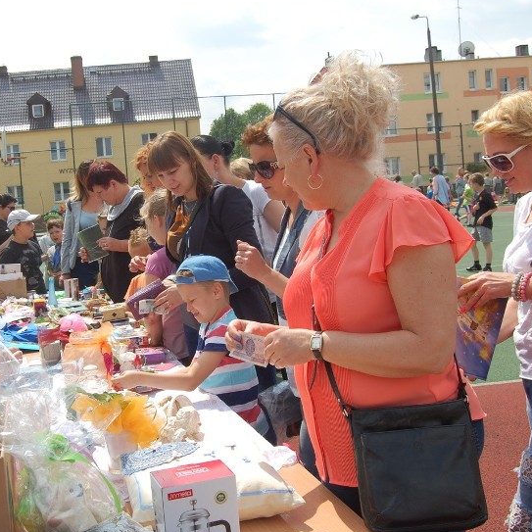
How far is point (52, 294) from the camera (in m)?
5.680
